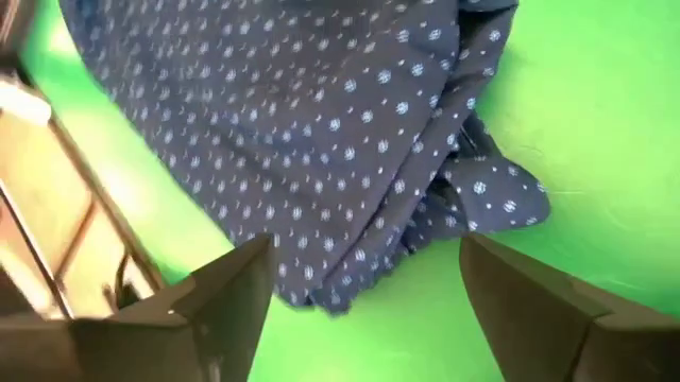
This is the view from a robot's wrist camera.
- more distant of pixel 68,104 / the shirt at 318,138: pixel 68,104
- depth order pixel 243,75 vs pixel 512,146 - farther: pixel 243,75
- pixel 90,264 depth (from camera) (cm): 38.8
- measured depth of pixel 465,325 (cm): 20.2
